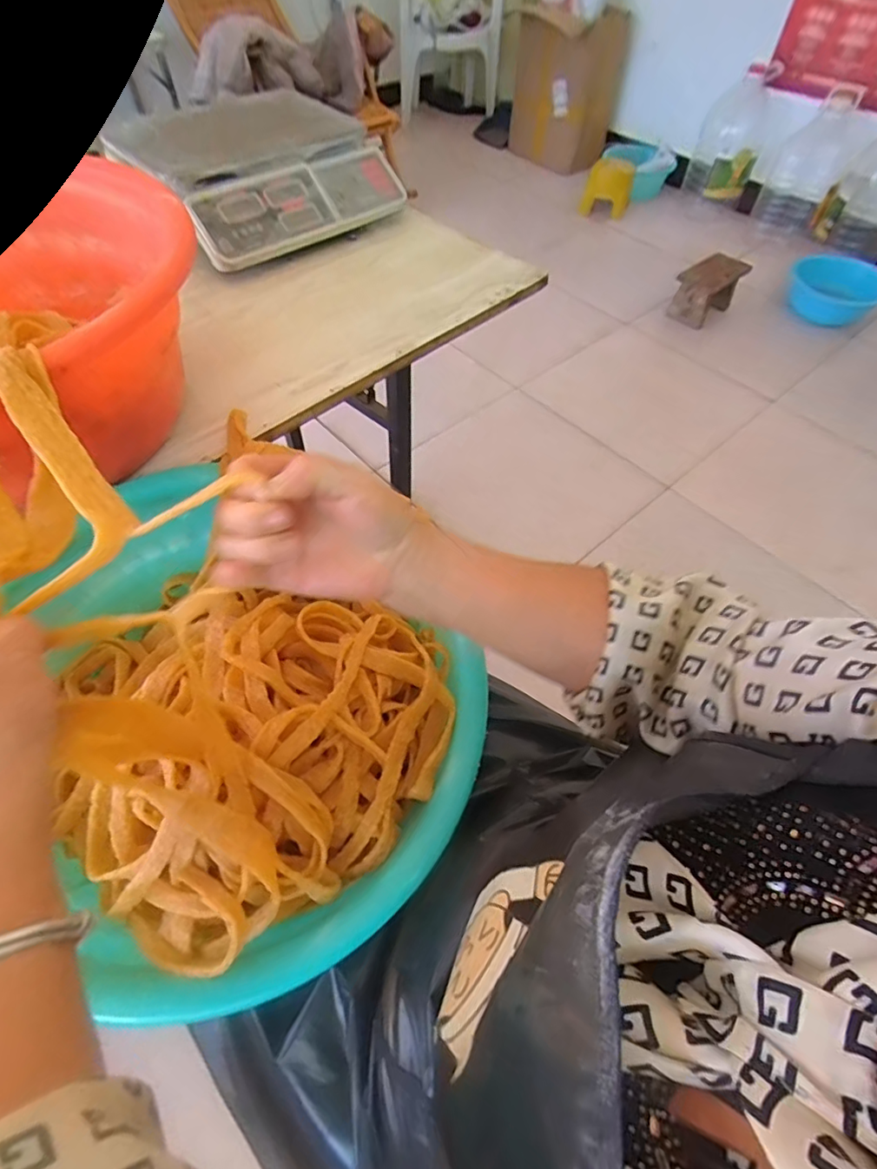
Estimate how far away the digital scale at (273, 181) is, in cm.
77.4
